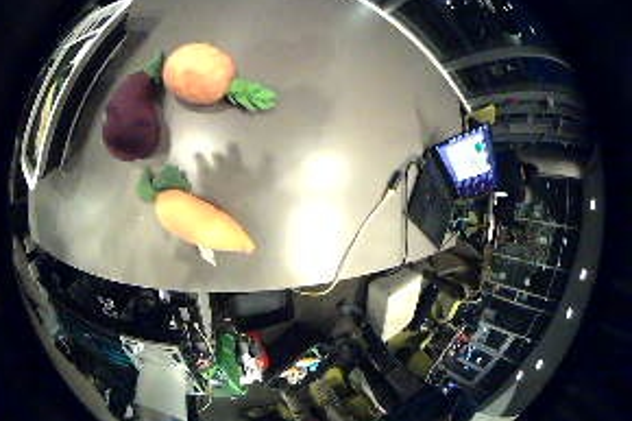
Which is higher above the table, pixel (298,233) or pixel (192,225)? Pixel (192,225).
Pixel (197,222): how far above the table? 2.4 in.
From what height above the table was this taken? 11.0 in.
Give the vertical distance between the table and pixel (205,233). 2.3 in.
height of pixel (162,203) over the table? 2.1 in.
